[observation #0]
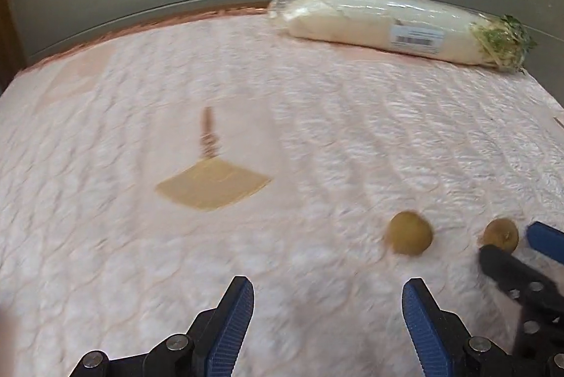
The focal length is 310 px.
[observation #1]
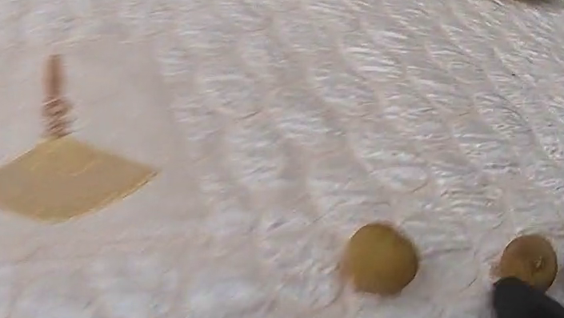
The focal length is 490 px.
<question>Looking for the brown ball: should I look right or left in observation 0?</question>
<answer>right</answer>
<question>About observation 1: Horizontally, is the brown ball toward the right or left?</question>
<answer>right</answer>
